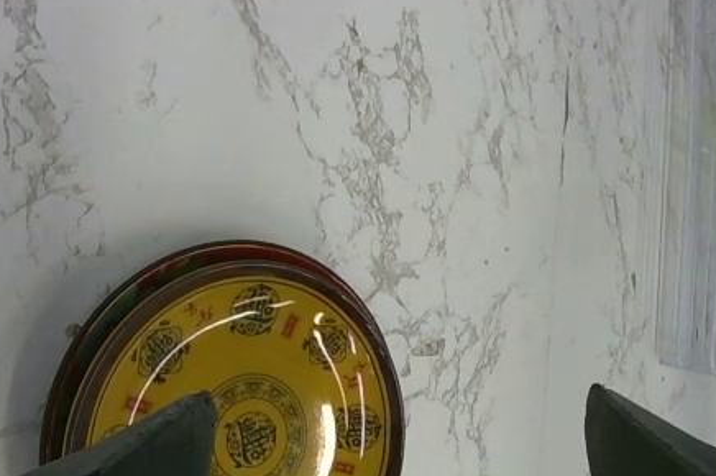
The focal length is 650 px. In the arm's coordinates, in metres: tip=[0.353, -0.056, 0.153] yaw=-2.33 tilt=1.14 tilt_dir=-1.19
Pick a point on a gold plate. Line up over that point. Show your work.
Gold plate: at (289, 361)
Going straight down, the gripper lands at: (160, 396)
Offset right in the image: about 0.051 m
Offset up in the image: about 0.014 m
Image right, in the arm's axes = (cos(yaw), sin(yaw)) = (cos(-2.33), sin(-2.33)) = (-0.688, -0.725)
Image up, in the arm's axes = (-sin(yaw), cos(yaw)) = (0.725, -0.688)
Move = offset right * image right + offset up * image up = 0.051 * (-0.688, -0.725) + 0.014 * (0.725, -0.688) = (-0.025, -0.047) m
New position = tip + move = (0.353, -0.056) + (-0.025, -0.047) = (0.328, -0.103) m
Length of the move = sqrt((-0.025)^2 + (-0.047)^2) = 0.053 m
Lined up to begin with (within 0.02 m)? 0.053 >= 0.02, so no
